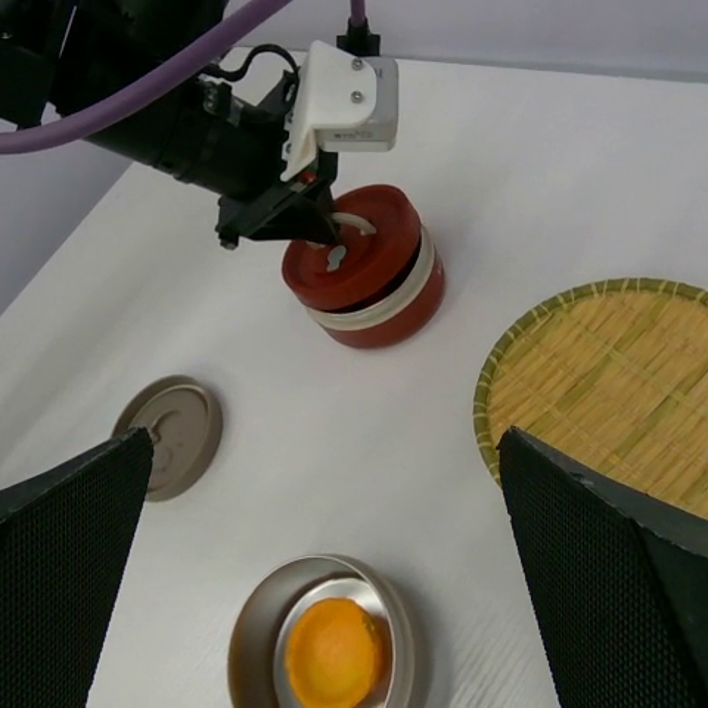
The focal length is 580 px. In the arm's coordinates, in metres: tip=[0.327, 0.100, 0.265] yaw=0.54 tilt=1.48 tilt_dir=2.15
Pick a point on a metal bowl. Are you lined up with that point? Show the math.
Metal bowl: at (304, 581)
Going straight down, the gripper lands at: (501, 610)
Error right in the picture ≈ -0.120 m
Error up in the picture ≈ 0.024 m
Picture right, in the arm's axes = (cos(yaw), sin(yaw)) = (cos(0.54), sin(0.54)) = (0.858, 0.514)
Picture up, in the arm's axes = (-sin(yaw), cos(yaw)) = (-0.514, 0.858)
Move = error right × picture right + error up × picture up = -0.120 × (0.858, 0.514) + 0.024 × (-0.514, 0.858) = (-0.115, -0.041) m
Target = tip + move = (0.327, 0.100) + (-0.115, -0.041) = (0.212, 0.059) m
Length of the move = √((-0.115)² + (-0.041)²) = 0.122 m
Lined up (within 0.02 m)? 0.122 ≥ 0.02, so no
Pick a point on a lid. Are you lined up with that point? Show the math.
Lid: at (180, 413)
Going straight down, the gripper lands at: (501, 610)
Error right in the picture ≈ -0.260 m
Error up in the picture ≈ 0.189 m
Picture right, in the arm's axes = (cos(yaw), sin(yaw)) = (cos(0.54), sin(0.54)) = (0.858, 0.514)
Picture up, in the arm's axes = (-sin(yaw), cos(yaw)) = (-0.514, 0.858)
Move = error right × picture right + error up × picture up = -0.260 × (0.858, 0.514) + 0.189 × (-0.514, 0.858) = (-0.320, 0.029) m
Target = tip + move = (0.327, 0.100) + (-0.320, 0.029) = (0.007, 0.129) m
Length of the move = √((-0.320)² + 0.029²) = 0.321 m
Lined up (within 0.02 m)? 0.321 ≥ 0.02, so no
